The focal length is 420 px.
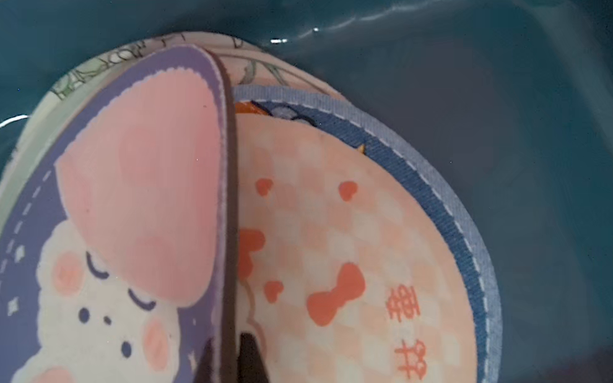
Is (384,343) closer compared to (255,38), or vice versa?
(384,343)

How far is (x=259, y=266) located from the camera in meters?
0.156

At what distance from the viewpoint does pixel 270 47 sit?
206mm

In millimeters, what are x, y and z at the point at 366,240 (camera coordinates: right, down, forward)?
(19, 15, 155)

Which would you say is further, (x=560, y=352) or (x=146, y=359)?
(x=560, y=352)

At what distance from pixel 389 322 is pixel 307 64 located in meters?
0.116

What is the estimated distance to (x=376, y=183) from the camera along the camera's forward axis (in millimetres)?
159

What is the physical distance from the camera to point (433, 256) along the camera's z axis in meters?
0.162

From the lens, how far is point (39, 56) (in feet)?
0.533

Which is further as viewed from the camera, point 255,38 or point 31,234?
point 255,38

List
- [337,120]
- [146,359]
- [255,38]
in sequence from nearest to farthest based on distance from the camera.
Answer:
[146,359], [337,120], [255,38]

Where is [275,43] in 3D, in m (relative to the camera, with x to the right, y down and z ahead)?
(-0.017, -0.071, 0.207)

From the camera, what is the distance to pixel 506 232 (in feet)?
0.687

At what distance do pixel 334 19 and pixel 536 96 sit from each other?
103mm

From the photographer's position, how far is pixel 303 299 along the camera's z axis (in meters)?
0.155

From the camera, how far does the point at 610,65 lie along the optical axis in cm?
21.8

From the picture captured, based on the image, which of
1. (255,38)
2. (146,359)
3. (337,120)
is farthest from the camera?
(255,38)

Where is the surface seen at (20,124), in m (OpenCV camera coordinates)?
(-0.141, -0.030, 0.183)

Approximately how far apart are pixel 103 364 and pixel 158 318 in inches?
1.18

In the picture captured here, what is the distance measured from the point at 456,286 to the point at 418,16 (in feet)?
0.414

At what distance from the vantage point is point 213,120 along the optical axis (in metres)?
0.123
